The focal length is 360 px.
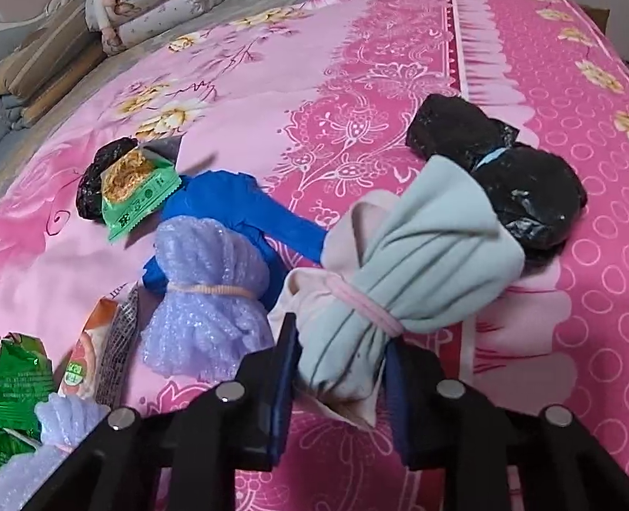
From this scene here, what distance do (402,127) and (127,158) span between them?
7.87 inches

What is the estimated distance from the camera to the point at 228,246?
14.3 centimetres

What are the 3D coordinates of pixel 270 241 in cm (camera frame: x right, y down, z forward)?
(-2.4, -0.8, 19.6)

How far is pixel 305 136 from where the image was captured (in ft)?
0.847

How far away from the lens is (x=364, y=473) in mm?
110

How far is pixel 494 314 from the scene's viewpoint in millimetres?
134

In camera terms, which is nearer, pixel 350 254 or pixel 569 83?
pixel 350 254

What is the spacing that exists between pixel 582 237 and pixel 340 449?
0.147 metres

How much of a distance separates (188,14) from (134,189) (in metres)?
1.290

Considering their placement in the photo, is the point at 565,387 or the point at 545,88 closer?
the point at 565,387

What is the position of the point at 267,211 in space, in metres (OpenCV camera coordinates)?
(-0.028, -0.025, 0.208)

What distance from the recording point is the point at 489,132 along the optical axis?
6.27 inches

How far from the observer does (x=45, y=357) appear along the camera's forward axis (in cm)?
13.7

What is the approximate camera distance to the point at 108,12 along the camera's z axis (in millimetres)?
1061

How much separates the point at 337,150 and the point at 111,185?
17.1 cm

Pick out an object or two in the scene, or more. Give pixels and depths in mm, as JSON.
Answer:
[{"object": "blue glove", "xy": [231, 203], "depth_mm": 211}, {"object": "larger black bag", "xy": [524, 191], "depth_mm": 128}]

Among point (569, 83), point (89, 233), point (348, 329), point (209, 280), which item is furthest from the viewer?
point (89, 233)

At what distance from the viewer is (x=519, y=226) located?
125 millimetres
